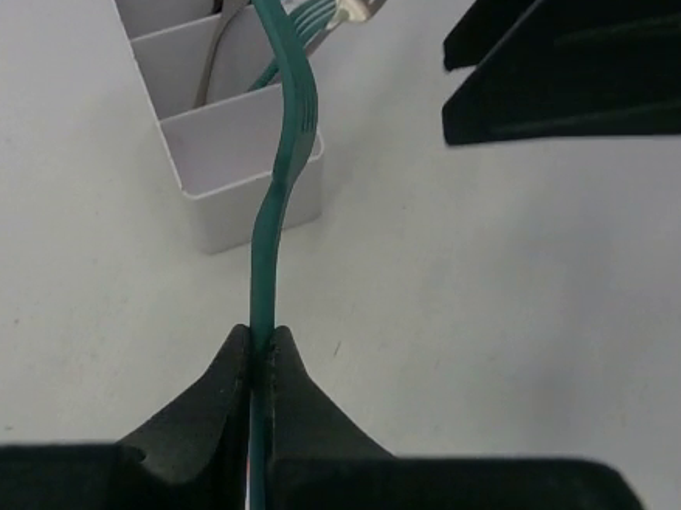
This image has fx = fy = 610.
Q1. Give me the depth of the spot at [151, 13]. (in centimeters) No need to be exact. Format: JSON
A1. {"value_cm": 40}

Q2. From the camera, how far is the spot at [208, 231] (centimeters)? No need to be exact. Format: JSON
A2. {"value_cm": 40}

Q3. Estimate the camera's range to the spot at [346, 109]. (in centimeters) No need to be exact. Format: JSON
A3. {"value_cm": 49}

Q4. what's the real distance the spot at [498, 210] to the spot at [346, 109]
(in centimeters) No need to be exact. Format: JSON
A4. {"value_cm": 15}

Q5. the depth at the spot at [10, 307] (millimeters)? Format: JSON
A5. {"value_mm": 396}

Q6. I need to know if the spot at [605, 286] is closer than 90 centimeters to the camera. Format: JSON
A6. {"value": true}

